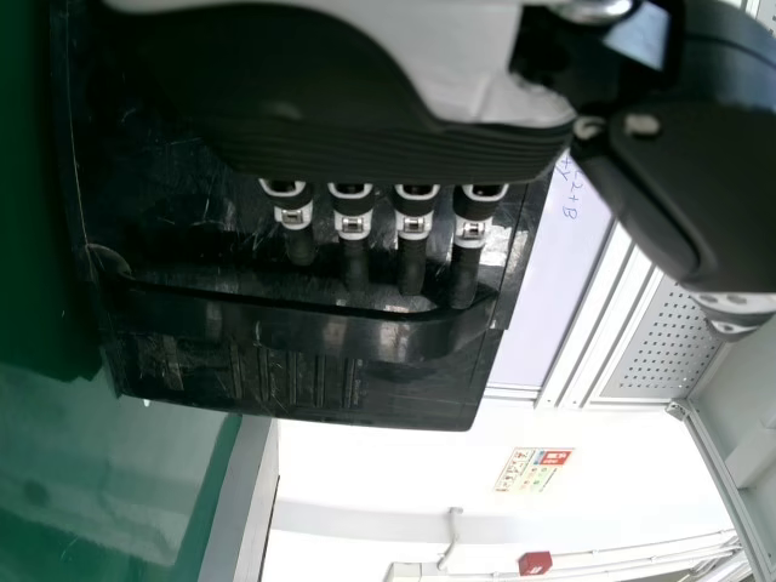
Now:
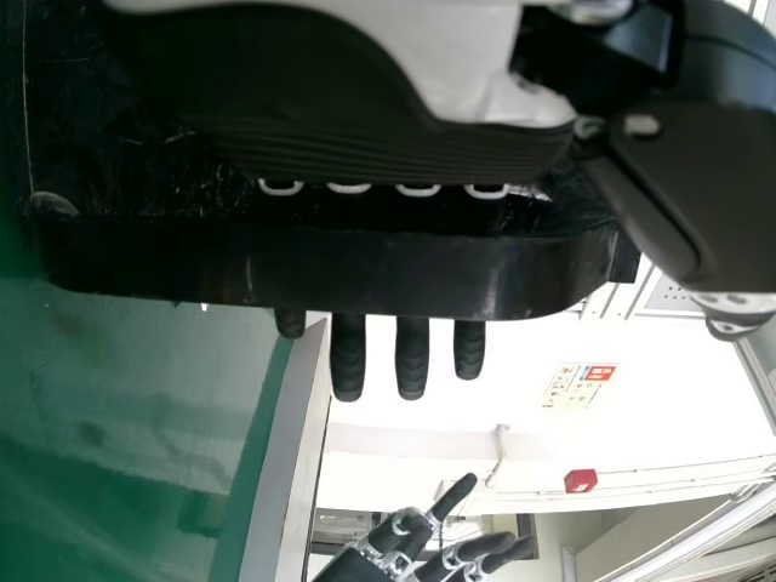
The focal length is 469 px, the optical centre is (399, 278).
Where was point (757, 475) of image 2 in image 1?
[715, 550]
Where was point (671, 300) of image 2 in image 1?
[626, 388]
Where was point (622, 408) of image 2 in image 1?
[577, 491]
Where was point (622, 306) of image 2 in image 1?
[578, 394]
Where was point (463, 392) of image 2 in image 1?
[416, 474]
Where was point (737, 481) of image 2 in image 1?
[696, 557]
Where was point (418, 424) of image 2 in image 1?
[369, 505]
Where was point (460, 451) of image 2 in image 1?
[411, 533]
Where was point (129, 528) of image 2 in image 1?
out of view
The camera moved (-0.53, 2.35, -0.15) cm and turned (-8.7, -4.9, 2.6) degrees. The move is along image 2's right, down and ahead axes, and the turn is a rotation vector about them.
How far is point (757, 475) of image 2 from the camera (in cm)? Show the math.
Same point in image 1: (715, 550)
Lens distortion: too large to triangulate
Depth by eye ~ 144.3 cm
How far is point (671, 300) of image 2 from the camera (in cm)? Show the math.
Same point in image 1: (626, 388)
Lens distortion: too large to triangulate
Depth by eye ~ 82.0 cm
